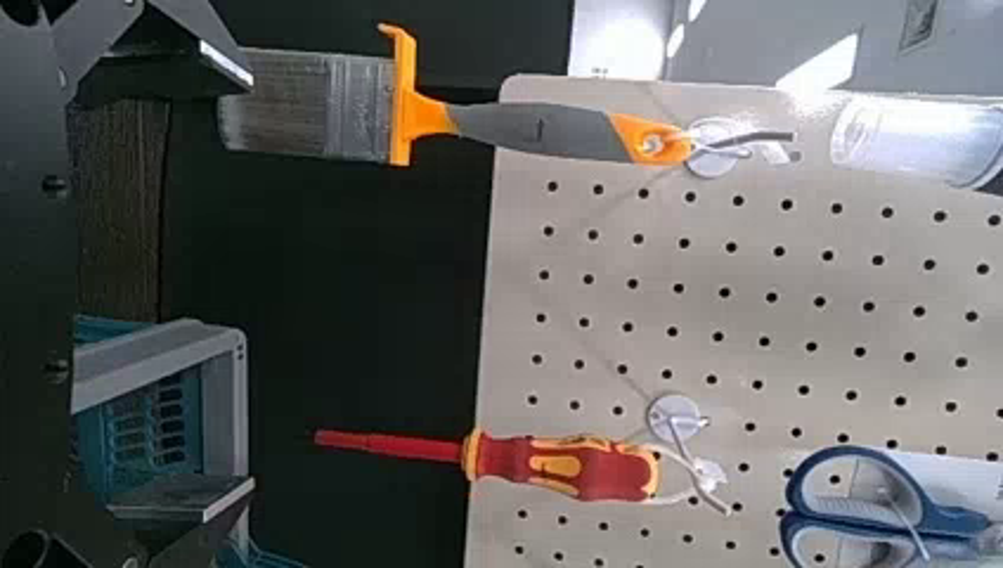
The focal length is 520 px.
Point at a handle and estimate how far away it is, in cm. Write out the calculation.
Location: (594, 467)
Opposite edges: (462, 463), (658, 471)
Size in pixels = √((658 − 462)² + (471 − 463)²) = 196 px
Real size ≈ 10.0 cm
Depth = focal length × real size ÷ size in pixels = 520 × 10.0 ÷ 196 = 26.5 cm
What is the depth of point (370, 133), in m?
0.252
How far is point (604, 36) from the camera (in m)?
0.370
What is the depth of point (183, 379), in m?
0.271
